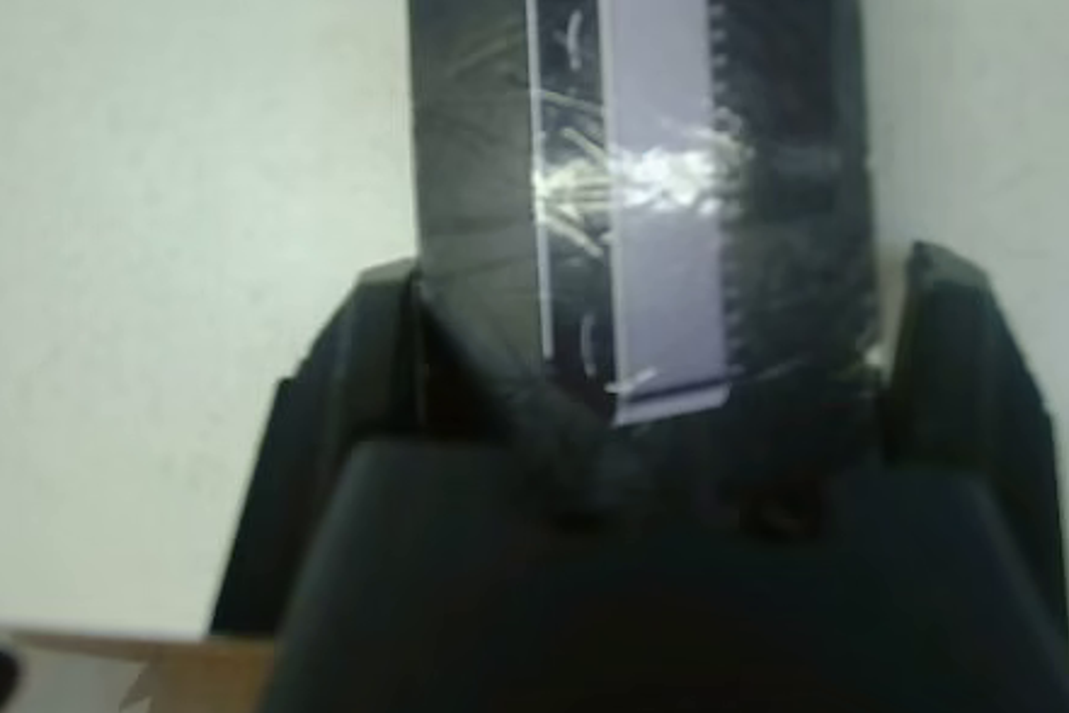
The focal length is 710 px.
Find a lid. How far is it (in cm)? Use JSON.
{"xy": [662, 86], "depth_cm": 8.6}
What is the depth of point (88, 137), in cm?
12.6
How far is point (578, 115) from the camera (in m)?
0.086
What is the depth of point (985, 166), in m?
0.122
